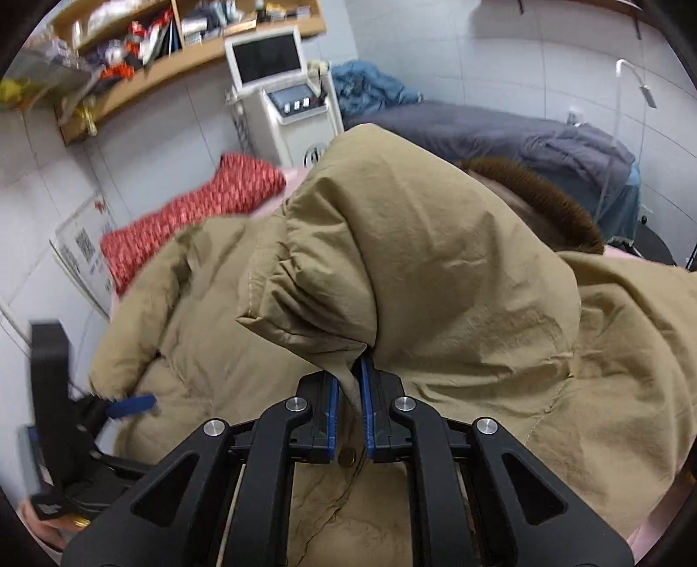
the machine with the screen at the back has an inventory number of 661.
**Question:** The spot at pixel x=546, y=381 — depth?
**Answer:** 10.6 centimetres

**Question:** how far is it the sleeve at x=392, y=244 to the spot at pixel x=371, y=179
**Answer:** 2.6 centimetres

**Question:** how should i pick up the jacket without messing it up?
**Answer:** pinch a thick fold of the fabric firmly and lift it slowly so it doesn't snag or drag.

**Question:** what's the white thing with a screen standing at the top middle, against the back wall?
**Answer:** a machine with a monitor on top

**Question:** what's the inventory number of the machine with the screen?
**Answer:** its inventory number is 661.

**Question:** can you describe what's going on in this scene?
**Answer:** a two-jaw gripper is holding up part of a khaki jacket that's spread out in front of it. behind it there's a red patterned pillow, a white machine with a screen and a bed with dark bedding. the walls are white tile, with wooden shelves full of odds and ends up on the left.

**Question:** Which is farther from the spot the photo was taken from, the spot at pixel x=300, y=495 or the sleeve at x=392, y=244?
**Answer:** the spot at pixel x=300, y=495

